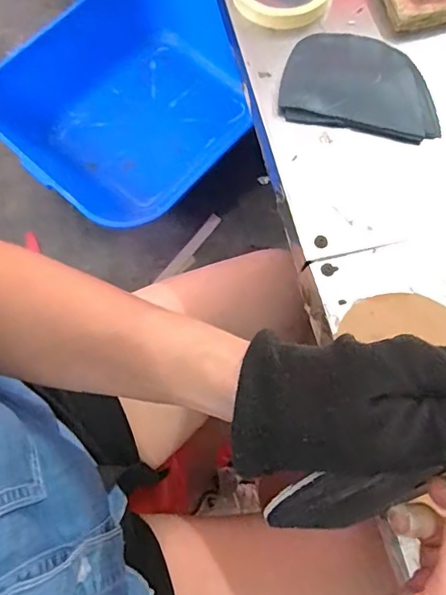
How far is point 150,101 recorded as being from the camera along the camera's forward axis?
122.8 cm

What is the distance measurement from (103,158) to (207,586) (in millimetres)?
998

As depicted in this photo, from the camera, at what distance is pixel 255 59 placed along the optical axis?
410 mm

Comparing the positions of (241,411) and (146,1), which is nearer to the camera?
(241,411)

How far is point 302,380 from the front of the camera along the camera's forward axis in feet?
0.666

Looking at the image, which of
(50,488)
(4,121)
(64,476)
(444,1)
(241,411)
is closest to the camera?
(241,411)

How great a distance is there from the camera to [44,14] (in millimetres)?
1304

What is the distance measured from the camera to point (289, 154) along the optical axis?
1.270ft

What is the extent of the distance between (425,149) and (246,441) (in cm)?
29.4

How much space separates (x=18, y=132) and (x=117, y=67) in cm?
30.2

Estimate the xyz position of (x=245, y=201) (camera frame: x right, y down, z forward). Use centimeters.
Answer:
(5.2, -22.4, 111.6)

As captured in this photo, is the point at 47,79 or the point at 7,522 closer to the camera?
the point at 7,522

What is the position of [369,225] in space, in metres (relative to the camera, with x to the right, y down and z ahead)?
(0.114, -0.057, 0.372)

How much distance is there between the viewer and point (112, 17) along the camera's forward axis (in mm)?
1142

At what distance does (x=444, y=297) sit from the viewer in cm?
35.2

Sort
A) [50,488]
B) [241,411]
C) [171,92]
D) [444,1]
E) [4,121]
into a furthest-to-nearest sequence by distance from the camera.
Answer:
[171,92] > [4,121] > [444,1] > [50,488] > [241,411]

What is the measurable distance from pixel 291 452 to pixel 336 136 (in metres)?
0.276

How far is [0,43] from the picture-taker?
1.266 meters

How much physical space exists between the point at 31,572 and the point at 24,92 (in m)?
1.134

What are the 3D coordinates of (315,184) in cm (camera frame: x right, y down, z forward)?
(7.5, -9.1, 38.3)

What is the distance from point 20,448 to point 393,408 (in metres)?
0.184

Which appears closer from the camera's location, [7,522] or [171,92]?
[7,522]

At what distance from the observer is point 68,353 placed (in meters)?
0.267
